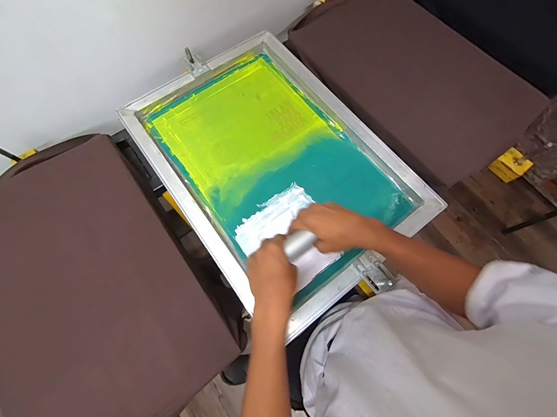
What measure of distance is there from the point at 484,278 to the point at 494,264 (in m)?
0.032

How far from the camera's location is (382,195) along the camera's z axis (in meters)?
0.573

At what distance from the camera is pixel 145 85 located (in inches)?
31.62

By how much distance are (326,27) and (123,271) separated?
866 millimetres

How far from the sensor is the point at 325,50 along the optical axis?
0.727 m

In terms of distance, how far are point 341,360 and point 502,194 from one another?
5.718 ft

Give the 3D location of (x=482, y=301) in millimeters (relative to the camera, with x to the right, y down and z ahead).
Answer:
(276, 126, 334)

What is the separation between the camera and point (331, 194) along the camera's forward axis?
22.77 inches

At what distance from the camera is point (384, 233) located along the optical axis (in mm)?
365

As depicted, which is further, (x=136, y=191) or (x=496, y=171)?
(x=496, y=171)

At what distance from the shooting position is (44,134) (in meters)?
0.701

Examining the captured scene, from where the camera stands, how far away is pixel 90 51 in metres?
0.675

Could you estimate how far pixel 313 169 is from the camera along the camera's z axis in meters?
0.593

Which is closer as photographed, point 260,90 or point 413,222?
point 413,222

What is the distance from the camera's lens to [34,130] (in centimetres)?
68.3

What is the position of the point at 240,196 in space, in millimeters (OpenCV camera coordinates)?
(-88, -27, 571)

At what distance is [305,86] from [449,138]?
41.2 cm

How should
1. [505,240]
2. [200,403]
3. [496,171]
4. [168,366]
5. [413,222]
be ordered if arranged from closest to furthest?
1. [168,366]
2. [413,222]
3. [496,171]
4. [200,403]
5. [505,240]

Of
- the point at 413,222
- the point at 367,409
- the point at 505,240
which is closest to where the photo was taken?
the point at 367,409

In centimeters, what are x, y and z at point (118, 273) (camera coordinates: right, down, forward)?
(-33.3, 13.6, 51.4)

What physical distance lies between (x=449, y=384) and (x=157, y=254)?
532 mm

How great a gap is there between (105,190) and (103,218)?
0.069 meters

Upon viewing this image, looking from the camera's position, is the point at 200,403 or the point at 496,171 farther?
the point at 200,403
